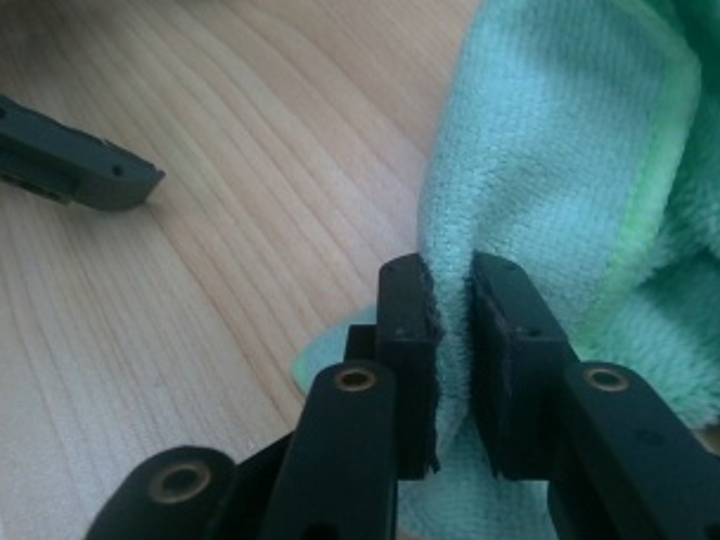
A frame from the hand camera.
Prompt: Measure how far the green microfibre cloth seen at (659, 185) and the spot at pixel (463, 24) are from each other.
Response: 0.104 meters

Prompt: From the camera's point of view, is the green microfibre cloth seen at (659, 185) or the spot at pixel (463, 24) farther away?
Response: the spot at pixel (463, 24)

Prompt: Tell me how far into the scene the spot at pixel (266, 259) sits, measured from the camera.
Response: 0.147 meters

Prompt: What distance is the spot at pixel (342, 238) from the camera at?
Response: 0.146 meters

